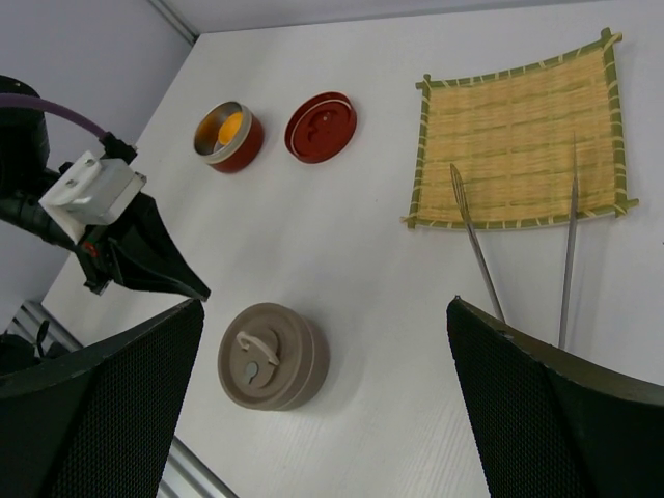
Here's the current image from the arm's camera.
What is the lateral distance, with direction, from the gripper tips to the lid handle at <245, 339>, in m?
Maybe 0.094 meters to the left.
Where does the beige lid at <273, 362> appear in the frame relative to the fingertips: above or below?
In the frame, the beige lid at <273, 362> is below the fingertips.
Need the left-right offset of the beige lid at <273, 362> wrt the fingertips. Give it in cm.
About 5.8 centimeters to the left, I think.
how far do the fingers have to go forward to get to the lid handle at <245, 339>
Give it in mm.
Roughly 141 millimeters.
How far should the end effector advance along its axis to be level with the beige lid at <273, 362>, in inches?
4.2 inches forward.
